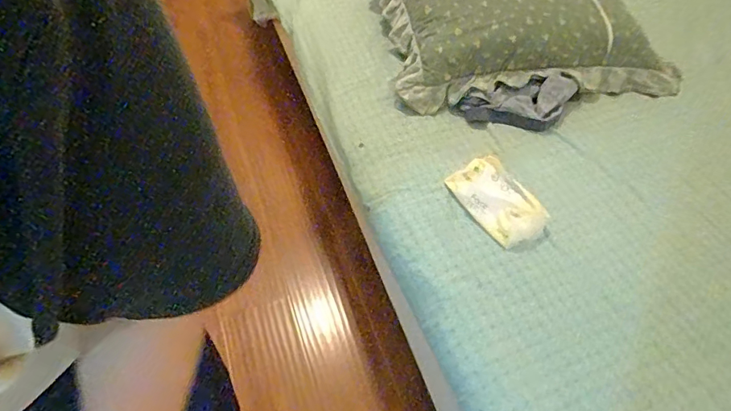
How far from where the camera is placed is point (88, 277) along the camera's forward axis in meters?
0.236

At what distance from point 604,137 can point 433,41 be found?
0.426 meters

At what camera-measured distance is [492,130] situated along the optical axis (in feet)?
3.194

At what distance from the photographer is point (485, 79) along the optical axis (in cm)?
98.9

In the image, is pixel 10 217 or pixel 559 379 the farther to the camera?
pixel 559 379

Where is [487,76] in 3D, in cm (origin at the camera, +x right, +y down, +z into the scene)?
(26.4, -28.0, 98.9)

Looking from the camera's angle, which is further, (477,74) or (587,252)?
(477,74)

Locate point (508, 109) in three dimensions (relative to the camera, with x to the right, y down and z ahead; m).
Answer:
(0.308, -0.208, 0.984)

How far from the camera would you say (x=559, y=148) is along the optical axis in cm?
95.9

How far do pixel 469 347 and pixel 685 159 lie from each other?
675mm

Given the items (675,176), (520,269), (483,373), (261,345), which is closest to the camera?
(483,373)

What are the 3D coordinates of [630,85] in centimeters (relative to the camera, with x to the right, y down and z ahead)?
(64.8, -29.4, 109.9)

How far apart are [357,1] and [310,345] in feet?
3.058

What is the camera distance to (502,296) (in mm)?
742

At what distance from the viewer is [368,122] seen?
3.206ft

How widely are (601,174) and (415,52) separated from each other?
470mm

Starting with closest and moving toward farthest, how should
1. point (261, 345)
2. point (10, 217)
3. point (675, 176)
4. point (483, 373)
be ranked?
point (10, 217), point (483, 373), point (675, 176), point (261, 345)

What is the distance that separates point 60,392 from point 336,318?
91.6 centimetres

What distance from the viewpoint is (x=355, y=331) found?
121.3cm

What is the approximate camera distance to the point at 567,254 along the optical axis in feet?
2.647

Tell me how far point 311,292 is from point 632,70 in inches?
39.08

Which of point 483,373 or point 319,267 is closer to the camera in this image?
point 483,373

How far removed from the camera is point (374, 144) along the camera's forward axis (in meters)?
0.940
